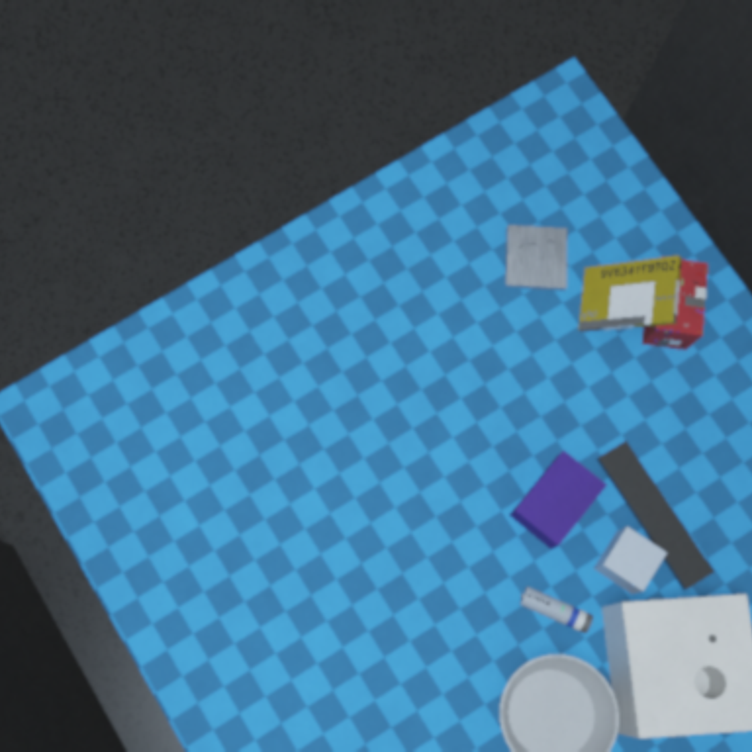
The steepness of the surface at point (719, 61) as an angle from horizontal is 90°.
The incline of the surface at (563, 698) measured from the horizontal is 0°.
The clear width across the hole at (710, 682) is 0.027 metres.
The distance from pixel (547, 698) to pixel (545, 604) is 0.084 metres.
